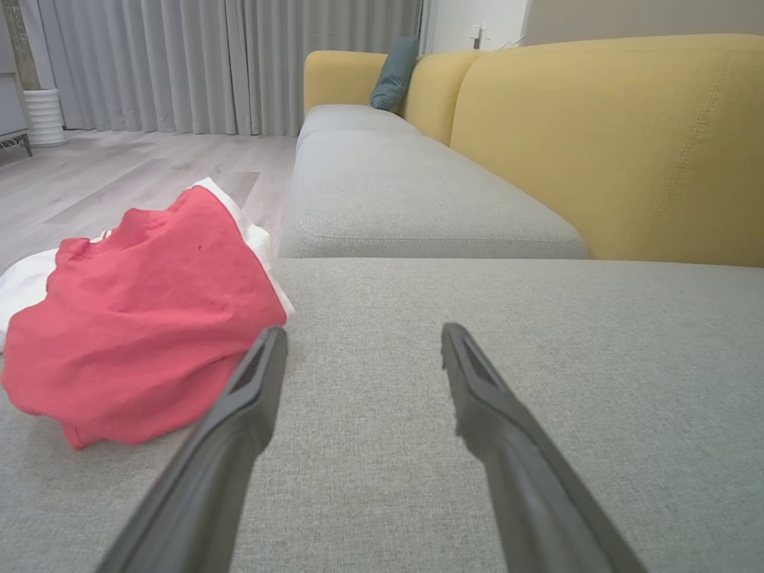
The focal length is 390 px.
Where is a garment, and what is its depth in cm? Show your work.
Pixel: (126, 347)
Edges: (53, 418), (237, 210)
Size in pixels = √((237 − 53)² + (418 − 210)²) = 278 px
True size ≈ 16.8 cm
Distance = focal length × true size / size in pixels = 390 × 16.8 / 278 = 23.6 cm
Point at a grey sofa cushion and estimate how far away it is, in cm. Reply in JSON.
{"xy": [395, 197], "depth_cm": 73.3}
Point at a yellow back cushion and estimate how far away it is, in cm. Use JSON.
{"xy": [664, 134], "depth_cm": 60.1}
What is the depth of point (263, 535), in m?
0.190
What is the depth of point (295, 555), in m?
0.184
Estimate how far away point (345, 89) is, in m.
2.597
